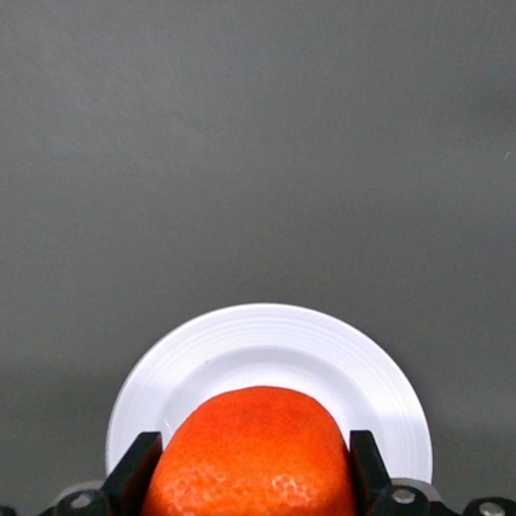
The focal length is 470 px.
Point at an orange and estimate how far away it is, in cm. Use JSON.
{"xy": [249, 502], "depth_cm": 11.6}
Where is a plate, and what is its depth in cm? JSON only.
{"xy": [247, 345], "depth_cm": 31.9}
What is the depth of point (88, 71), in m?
0.33
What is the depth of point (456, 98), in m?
0.32
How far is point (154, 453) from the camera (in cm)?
15.0
